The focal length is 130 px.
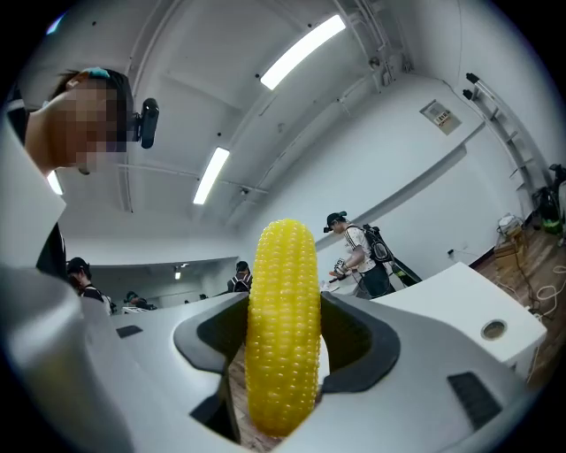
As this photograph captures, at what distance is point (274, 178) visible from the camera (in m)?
2.817

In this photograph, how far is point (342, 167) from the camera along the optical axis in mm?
1966

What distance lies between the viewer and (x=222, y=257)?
3219 mm

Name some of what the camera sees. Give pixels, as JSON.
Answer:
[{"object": "corn cob", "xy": [283, 326]}]

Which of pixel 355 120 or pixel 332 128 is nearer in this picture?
pixel 355 120

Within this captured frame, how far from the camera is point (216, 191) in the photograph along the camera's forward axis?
2795 millimetres

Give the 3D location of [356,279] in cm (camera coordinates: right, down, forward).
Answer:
(86.4, 62.3, 141.0)

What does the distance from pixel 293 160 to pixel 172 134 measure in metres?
2.200

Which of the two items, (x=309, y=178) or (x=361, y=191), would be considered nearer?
(x=361, y=191)

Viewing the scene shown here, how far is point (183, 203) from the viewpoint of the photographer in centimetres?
274.7

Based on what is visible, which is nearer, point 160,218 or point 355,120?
point 355,120

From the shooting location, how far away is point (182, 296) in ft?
16.995

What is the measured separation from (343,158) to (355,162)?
20.8 centimetres

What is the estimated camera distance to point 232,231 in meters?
3.777

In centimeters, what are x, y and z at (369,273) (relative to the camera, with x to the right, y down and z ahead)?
(83.1, 46.1, 113.5)

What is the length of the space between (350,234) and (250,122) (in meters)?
1.985

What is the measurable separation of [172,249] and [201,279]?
4760 mm

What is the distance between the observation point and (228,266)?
4.419 meters
